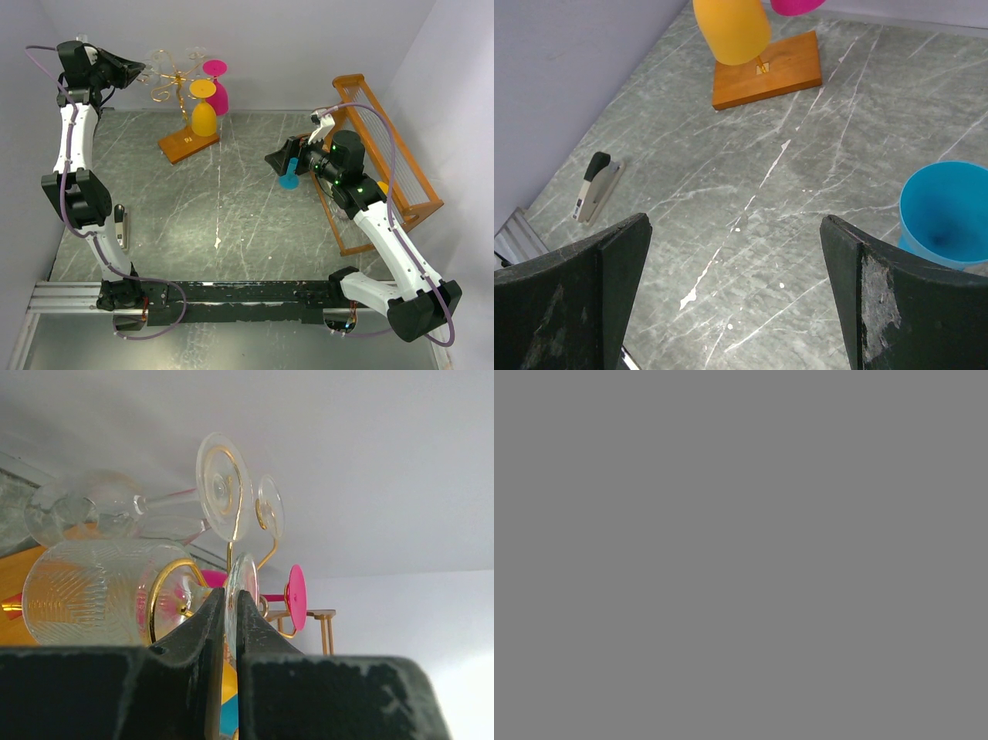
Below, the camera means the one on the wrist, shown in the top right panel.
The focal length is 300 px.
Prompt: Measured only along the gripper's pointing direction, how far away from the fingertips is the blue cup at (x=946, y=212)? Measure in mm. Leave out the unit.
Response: 91

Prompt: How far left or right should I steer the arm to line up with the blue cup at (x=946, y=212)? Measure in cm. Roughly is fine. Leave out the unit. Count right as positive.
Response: +21

